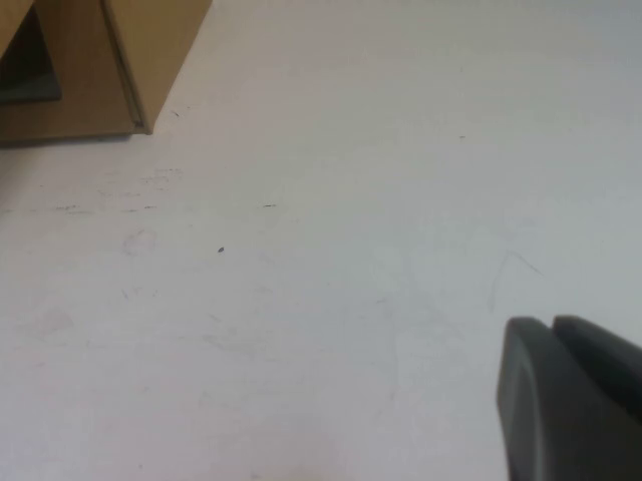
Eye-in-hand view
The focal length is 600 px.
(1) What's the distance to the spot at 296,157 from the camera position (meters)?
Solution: 0.420 m
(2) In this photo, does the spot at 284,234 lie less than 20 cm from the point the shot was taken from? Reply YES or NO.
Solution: NO
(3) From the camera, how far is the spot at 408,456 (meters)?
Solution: 0.241 m
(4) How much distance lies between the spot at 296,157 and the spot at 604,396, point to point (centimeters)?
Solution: 35.5 cm
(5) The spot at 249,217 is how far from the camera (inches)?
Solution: 14.7 in
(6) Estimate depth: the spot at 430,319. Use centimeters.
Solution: 29.5 cm
